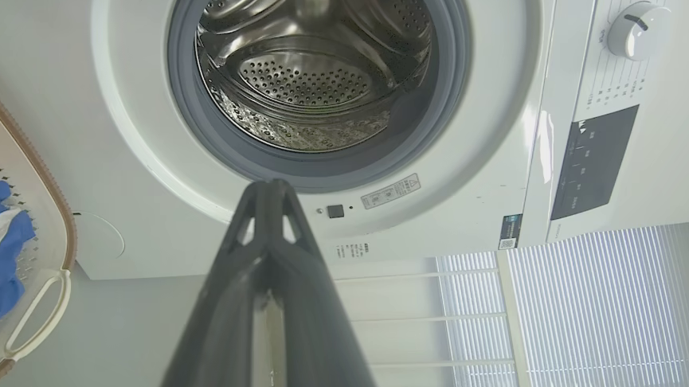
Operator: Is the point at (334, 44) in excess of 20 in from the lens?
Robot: yes
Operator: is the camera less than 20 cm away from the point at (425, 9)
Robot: no
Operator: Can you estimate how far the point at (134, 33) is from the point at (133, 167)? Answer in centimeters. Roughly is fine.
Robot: About 18 cm.
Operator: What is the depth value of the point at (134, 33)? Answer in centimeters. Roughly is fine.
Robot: Depth: 40 cm.
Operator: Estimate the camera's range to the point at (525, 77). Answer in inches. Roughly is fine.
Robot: 18 in, roughly.
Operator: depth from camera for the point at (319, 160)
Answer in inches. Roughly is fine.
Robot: 22 in, roughly.
